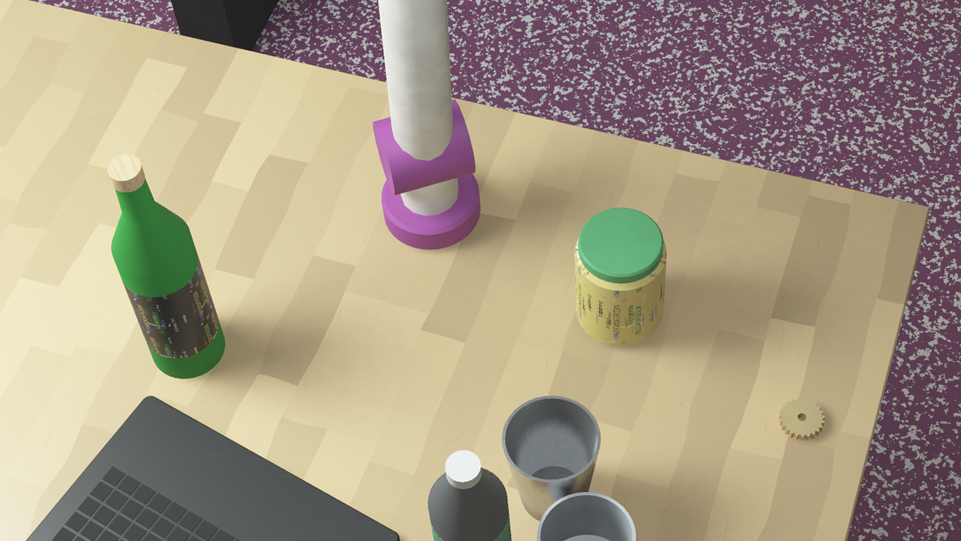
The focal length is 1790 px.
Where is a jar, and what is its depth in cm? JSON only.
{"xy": [620, 276], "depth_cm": 171.1}
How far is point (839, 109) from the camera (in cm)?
282.3
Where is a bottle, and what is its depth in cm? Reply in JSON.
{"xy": [468, 503], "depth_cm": 152.1}
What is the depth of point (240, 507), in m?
1.720
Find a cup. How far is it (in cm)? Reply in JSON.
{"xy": [550, 450], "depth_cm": 171.6}
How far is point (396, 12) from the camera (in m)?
1.567
